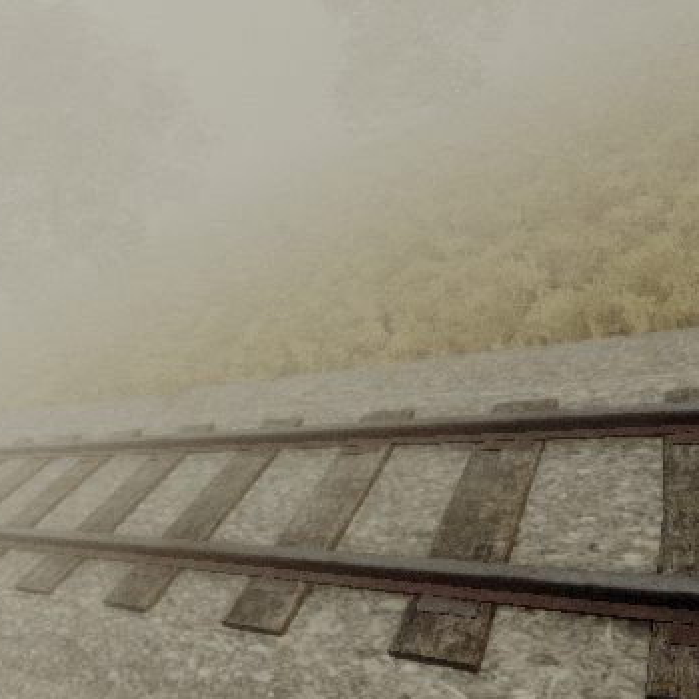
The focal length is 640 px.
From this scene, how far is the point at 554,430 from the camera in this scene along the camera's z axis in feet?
17.2

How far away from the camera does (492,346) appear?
7746 mm

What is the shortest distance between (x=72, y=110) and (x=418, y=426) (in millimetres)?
22390

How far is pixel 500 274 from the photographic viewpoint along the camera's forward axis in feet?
31.8

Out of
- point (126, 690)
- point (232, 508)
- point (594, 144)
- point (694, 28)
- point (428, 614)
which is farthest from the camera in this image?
point (694, 28)

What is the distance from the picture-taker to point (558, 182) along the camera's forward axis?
42.2 ft

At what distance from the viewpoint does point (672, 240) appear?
835 cm

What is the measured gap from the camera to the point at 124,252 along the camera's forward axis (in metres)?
24.3

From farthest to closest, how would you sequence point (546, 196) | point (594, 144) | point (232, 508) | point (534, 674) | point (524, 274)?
point (594, 144)
point (546, 196)
point (524, 274)
point (232, 508)
point (534, 674)

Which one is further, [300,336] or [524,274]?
[300,336]

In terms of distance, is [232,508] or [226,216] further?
[226,216]

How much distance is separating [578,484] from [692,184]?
7.01 m

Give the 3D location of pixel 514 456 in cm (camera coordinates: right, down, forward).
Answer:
(126, 78, 523)

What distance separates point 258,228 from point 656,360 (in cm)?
1744

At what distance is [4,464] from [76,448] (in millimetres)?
1882

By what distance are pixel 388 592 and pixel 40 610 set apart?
11.2 feet

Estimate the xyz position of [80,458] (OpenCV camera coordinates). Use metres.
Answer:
(-3.63, 1.40, 8.84)

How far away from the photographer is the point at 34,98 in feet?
73.7

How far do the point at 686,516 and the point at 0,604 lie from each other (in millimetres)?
5887

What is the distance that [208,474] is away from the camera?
7.03m

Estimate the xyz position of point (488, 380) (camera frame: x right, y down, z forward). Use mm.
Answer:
(1416, 267, 6822)

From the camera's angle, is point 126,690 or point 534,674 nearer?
point 534,674
